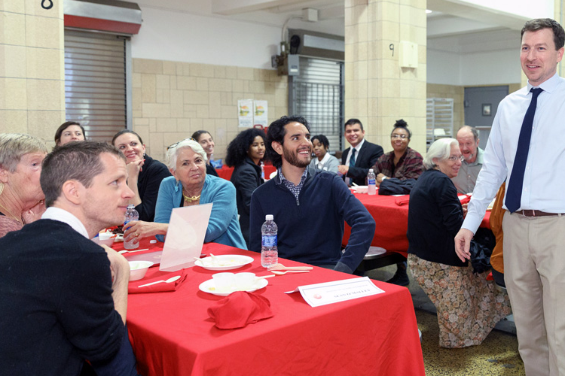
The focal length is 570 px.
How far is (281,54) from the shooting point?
1063 centimetres

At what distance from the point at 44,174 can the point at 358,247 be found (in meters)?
1.62

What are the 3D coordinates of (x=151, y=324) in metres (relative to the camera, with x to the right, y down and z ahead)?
(-0.40, 0.42, 1.76)

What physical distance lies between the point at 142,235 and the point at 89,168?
1375mm

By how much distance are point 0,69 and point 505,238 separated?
3854mm

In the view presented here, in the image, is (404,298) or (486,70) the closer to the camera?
(404,298)

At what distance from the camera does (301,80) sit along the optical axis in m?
11.1

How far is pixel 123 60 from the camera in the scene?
8.84m

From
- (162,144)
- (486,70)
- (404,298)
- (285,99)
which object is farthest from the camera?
(486,70)

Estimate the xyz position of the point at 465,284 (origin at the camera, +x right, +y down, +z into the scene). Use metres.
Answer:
(1.19, 0.63, 3.63)

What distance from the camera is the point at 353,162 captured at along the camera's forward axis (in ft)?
22.3

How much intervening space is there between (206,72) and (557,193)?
807cm

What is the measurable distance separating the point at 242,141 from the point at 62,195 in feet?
11.1

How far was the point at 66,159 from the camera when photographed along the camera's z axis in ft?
5.25

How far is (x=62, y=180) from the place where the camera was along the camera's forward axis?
157 centimetres

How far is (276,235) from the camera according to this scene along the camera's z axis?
2.69m

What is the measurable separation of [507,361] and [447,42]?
41.1ft

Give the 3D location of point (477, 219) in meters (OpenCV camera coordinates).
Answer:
(0.88, 0.14, 2.53)

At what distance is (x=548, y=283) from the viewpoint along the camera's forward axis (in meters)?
2.21

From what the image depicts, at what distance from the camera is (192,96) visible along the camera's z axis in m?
9.48

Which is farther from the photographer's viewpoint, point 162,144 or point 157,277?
point 162,144

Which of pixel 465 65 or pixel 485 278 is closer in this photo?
pixel 485 278

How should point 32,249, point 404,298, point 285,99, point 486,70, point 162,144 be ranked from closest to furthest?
point 32,249 < point 404,298 < point 162,144 < point 285,99 < point 486,70
